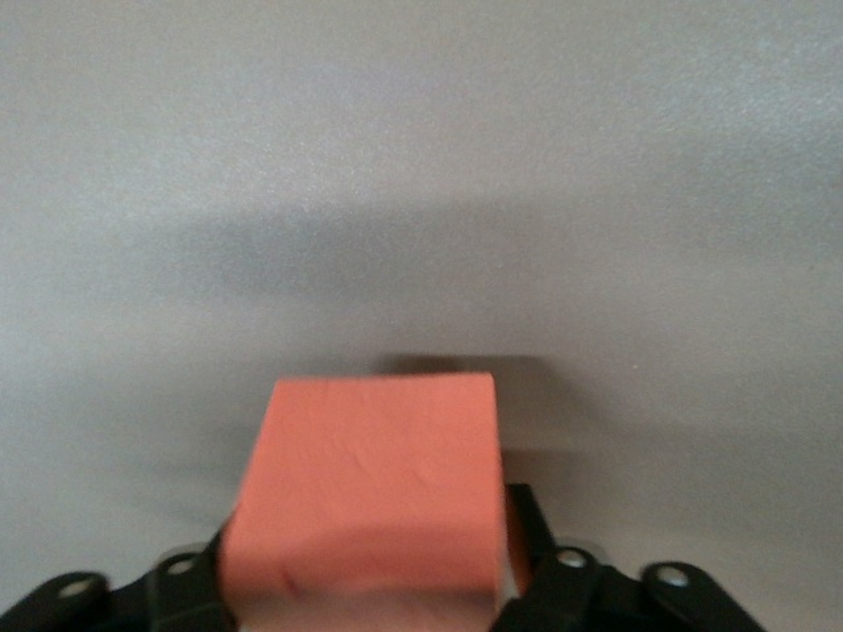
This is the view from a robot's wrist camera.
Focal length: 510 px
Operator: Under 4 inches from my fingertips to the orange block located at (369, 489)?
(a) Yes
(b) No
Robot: a
